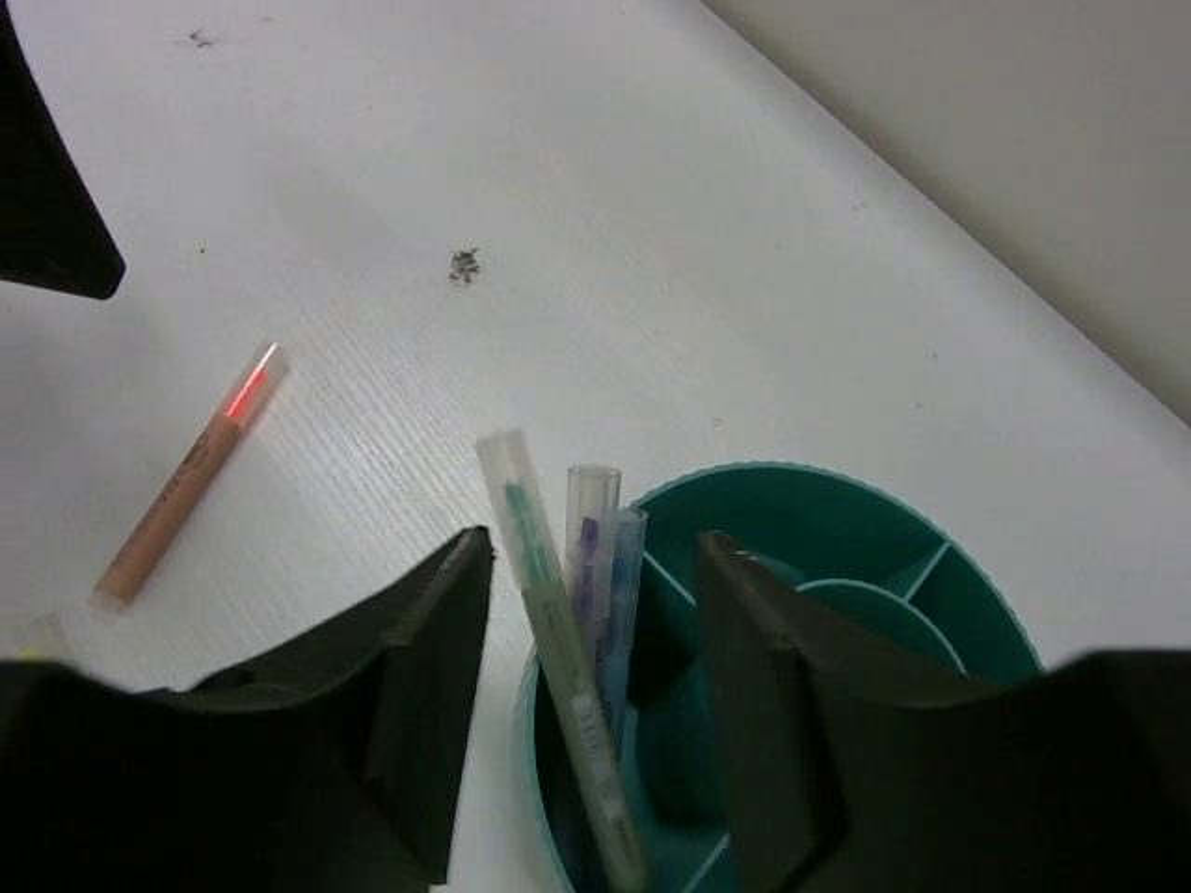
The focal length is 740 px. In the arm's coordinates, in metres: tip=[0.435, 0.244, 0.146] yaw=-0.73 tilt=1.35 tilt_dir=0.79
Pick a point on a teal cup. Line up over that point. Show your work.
Teal cup: at (829, 477)
Going straight down, the gripper lands at: (557, 602)
Offset right in the image: about 0.083 m
Offset up in the image: about 0.045 m
Image right, in the arm's axes = (cos(yaw), sin(yaw)) = (cos(-0.73), sin(-0.73)) = (0.745, -0.667)
Image up, in the arm's axes = (-sin(yaw), cos(yaw)) = (0.667, 0.745)
Move = offset right * image right + offset up * image up = 0.083 * (0.745, -0.667) + 0.045 * (0.667, 0.745) = (0.092, -0.022) m
Goal = tip + move = (0.435, 0.244) + (0.092, -0.022) = (0.527, 0.222) m
Length of the move = sqrt(0.092^2 + (-0.022)^2) = 0.095 m
Lined up to begin with (within 0.02 m)? 0.095 >= 0.02, so no
